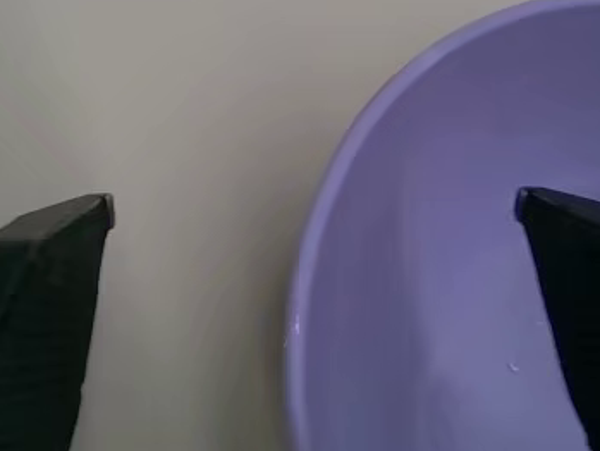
Query: Work out how far the spot at (157, 160) is from the camera's viewpoint. Give it in centimetres. Round it. Digits only.
Result: 14
Query: Which is farther from the spot the photo was taken from, the spot at (578, 322) or the spot at (466, 346)?
Result: spot at (466, 346)
Query: Can you tell how far the spot at (468, 436) is from the camera, in centimetres? Round it. Digits only.
Result: 13
Query: What is the distance between the camera and the spot at (320, 216), in centimetres? Round it. Digits only.
Result: 9
